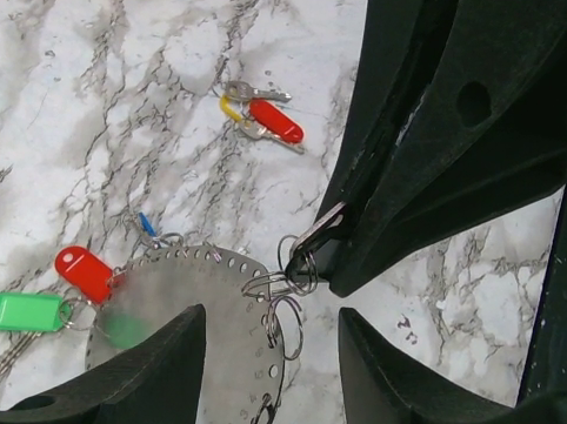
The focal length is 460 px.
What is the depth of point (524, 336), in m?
0.335
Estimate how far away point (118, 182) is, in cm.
31.3
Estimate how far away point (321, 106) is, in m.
0.378
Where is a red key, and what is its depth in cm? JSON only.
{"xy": [262, 110], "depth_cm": 35.7}
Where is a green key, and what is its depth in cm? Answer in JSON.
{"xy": [7, 310], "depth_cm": 25.9}
